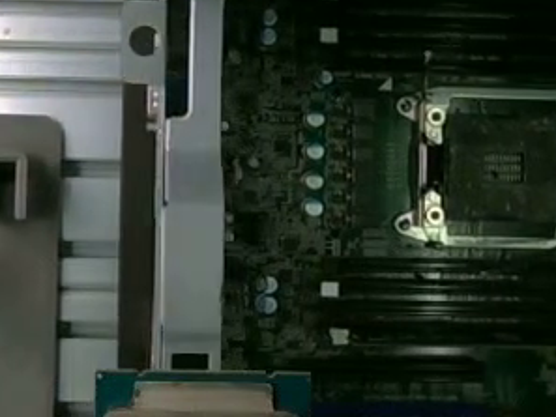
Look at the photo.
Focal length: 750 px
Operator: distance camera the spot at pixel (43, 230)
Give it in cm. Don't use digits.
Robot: Thirty-five centimetres
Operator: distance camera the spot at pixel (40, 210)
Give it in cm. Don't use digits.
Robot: Thirty-five centimetres
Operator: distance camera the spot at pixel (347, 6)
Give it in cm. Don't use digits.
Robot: Thirty-five centimetres
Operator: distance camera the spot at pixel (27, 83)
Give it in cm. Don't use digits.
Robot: Thirty-five centimetres
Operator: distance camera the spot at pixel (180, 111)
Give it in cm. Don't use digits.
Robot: Twenty-one centimetres
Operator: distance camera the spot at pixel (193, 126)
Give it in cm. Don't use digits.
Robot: Twenty-one centimetres
